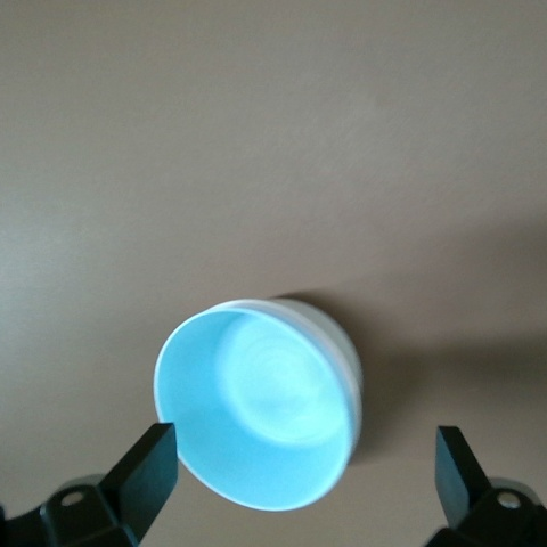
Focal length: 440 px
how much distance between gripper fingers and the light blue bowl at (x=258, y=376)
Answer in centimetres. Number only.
12.7
